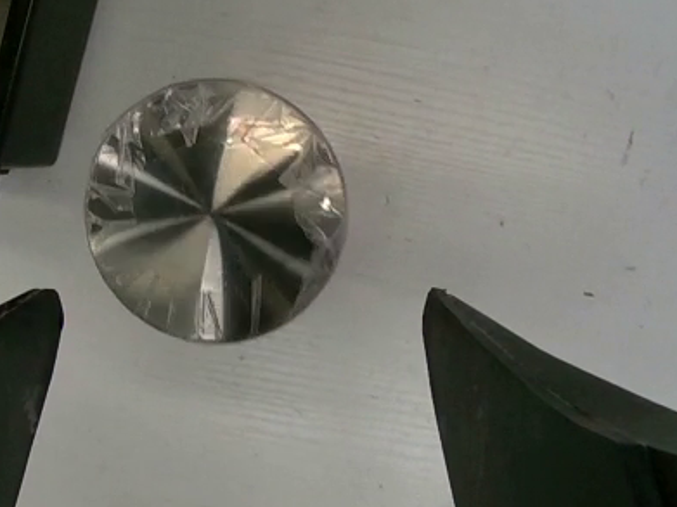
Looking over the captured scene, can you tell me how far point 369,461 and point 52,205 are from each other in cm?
20.2

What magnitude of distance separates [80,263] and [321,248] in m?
0.199

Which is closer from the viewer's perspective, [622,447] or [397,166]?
[622,447]

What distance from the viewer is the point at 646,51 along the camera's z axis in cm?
31.3

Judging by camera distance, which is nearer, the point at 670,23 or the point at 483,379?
the point at 483,379

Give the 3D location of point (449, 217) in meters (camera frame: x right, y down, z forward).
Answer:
(0.051, -0.017, 0.324)

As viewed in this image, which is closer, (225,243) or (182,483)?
(225,243)

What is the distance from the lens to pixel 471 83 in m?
0.316

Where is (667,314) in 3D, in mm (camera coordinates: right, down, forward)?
(151, 28, 329)

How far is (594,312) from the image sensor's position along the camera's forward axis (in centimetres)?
32.9

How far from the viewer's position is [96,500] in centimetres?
34.5

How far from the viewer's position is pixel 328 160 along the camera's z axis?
0.171m

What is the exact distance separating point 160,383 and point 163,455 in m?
0.038

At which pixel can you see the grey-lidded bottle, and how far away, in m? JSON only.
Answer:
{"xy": [217, 234], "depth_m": 0.169}

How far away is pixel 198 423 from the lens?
338 mm

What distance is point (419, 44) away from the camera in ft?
1.029

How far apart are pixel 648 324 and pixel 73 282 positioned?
27.6 cm

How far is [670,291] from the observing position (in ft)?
1.074

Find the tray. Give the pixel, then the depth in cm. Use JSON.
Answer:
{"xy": [44, 28], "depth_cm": 25.4}
